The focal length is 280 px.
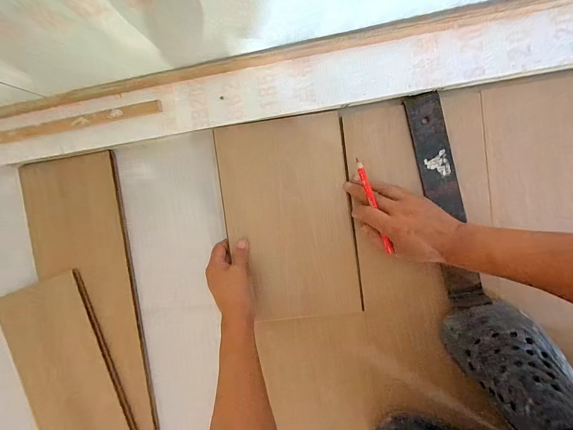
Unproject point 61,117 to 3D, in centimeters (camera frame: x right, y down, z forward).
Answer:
(-38.8, -16.9, 48.7)

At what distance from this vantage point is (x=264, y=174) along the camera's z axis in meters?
0.465

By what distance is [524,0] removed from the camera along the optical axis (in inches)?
14.92

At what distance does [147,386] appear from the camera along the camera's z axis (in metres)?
0.546

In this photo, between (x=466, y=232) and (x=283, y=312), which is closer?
(x=466, y=232)

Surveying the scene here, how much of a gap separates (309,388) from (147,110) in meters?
0.541

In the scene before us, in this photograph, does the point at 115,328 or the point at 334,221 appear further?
the point at 115,328

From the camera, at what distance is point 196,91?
0.449 meters

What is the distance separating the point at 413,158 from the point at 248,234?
0.944 feet

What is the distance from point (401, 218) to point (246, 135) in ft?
0.893

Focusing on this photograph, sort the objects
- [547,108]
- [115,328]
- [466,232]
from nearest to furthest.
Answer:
1. [466,232]
2. [547,108]
3. [115,328]

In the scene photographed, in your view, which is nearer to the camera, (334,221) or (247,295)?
(247,295)

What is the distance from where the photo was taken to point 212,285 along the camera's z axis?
1.429ft

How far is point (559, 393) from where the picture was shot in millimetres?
364

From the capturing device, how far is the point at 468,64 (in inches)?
15.72

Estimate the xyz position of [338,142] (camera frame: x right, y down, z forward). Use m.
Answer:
(0.084, -0.117, 0.454)

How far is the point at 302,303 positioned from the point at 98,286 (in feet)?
1.297

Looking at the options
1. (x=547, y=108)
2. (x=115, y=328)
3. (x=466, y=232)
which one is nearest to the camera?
(x=466, y=232)

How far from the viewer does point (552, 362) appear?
0.380m

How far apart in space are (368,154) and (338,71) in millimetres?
132

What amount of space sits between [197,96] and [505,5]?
45.5cm

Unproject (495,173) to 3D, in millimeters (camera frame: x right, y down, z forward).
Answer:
(314, -62, 424)

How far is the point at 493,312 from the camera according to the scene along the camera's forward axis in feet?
1.315
